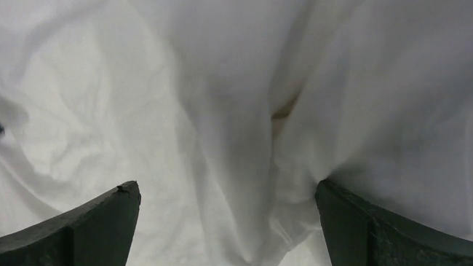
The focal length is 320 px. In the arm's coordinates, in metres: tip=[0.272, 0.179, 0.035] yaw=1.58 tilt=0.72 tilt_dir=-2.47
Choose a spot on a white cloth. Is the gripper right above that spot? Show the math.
White cloth: at (143, 65)
Where the gripper would land: (248, 171)
Offset right in the picture ≈ -0.071 m
Offset up in the picture ≈ 0.053 m
Picture right, in the arm's axes = (cos(yaw), sin(yaw)) = (cos(1.58), sin(1.58)) = (-0.009, 1.000)
Picture up, in the arm's axes = (-sin(yaw), cos(yaw)) = (-1.000, -0.009)
Move = offset right · picture right + offset up · picture up = -0.071 · (-0.009, 1.000) + 0.053 · (-1.000, -0.009) = (-0.052, -0.071) m
New position = tip + move = (0.272, 0.179) + (-0.052, -0.071) = (0.220, 0.108) m
Distance to move = √((-0.052)² + (-0.071)²) = 0.088 m
Lined up (within 0.02 m)? 0.088 ≥ 0.02, so no
